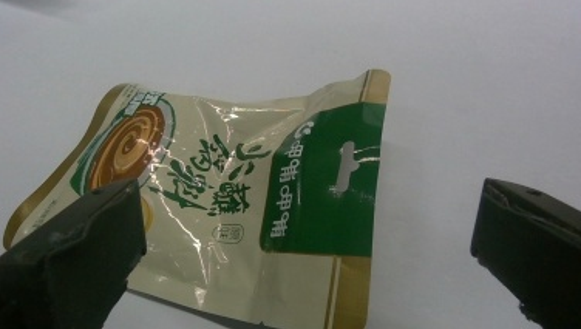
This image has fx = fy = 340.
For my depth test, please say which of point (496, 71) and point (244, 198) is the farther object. point (496, 71)
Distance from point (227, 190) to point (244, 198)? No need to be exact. ~13 millimetres
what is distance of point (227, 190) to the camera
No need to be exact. ~169 millimetres
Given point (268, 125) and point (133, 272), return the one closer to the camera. point (133, 272)
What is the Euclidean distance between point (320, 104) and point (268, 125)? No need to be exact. ~34 millimetres
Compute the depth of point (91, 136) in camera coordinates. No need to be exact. ~196 millimetres
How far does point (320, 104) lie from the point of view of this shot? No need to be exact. ~177 millimetres
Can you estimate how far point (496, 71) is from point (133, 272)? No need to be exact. ~255 millimetres
